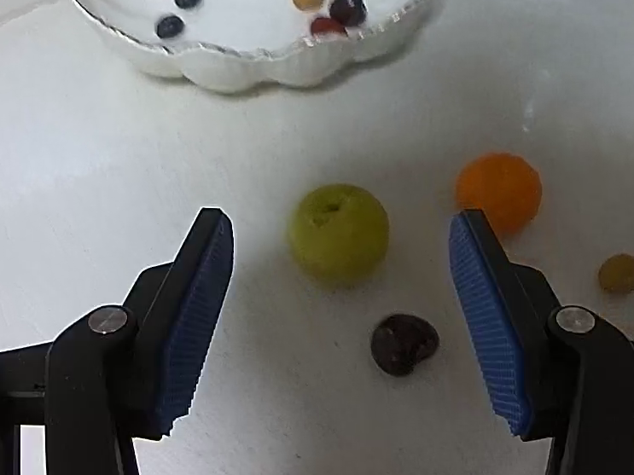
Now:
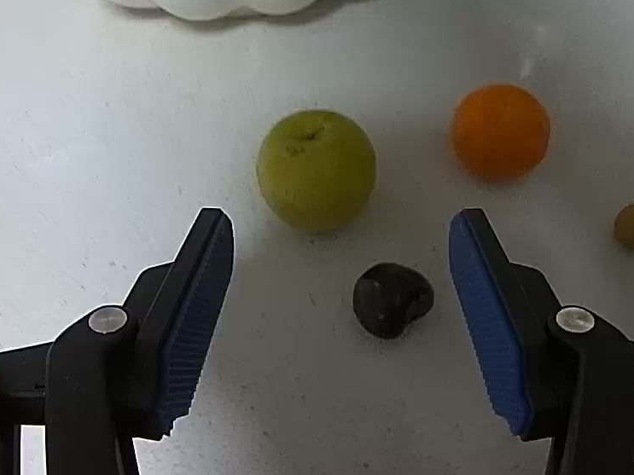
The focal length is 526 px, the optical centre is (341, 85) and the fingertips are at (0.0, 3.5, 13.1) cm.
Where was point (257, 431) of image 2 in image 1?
[290, 454]
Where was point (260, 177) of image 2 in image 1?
[289, 241]
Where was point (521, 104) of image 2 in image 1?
[517, 172]
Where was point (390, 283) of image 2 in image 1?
[403, 331]
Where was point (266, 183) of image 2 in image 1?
[295, 247]
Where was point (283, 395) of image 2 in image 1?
[312, 424]
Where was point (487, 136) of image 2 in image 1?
[487, 199]
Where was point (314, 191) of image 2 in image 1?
[336, 252]
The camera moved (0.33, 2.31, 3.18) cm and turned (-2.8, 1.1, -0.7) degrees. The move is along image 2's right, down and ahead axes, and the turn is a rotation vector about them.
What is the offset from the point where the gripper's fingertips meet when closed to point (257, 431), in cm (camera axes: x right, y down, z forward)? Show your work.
Same point in image 1: (290, 454)
Lens distortion: too large to triangulate
Depth by eye ≈ 15.5 cm
Right of the camera ≈ -3.0 cm
Down from the camera ≈ 12.2 cm
Offset = (right, down, depth) − fingertips = (-3.0, 12.2, 15.5) − (0.0, 3.5, 13.1) = (-3.0, 8.7, 2.4) cm
Between the fingers? no
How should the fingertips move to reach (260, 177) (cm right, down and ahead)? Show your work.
Same point in image 1: (289, 241)
Lens distortion: too large to triangulate
Depth by eye ≈ 19.7 cm
Right of the camera = (x − centre x) × depth ÷ focal length = (260 − 341) × 19.7 ÷ 526 = -3.0 cm
Down from the camera = (y − centre y) × depth ÷ focal length = (177 − 85) × 19.7 ÷ 526 = 3.4 cm
Offset = (right, down, depth) − fingertips = (-3.0, 3.4, 19.7) − (0.0, 3.5, 13.1) = (-3.0, -0.1, 6.6) cm
Between the fingers? no
